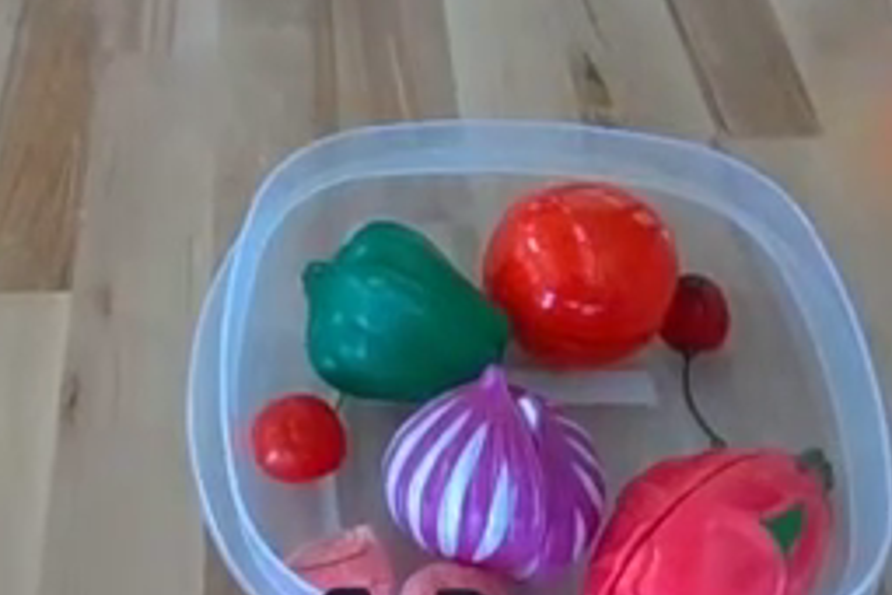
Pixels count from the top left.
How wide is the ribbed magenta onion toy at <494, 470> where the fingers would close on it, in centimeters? 5.5 centimeters
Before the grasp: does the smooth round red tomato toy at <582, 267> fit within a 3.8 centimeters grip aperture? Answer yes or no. no
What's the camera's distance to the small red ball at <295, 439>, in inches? 12.4 inches
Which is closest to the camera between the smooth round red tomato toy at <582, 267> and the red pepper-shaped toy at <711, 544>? the red pepper-shaped toy
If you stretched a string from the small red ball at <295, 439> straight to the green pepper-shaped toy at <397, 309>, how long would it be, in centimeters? 4.5 centimeters
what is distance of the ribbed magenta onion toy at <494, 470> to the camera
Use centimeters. 28.2 centimeters
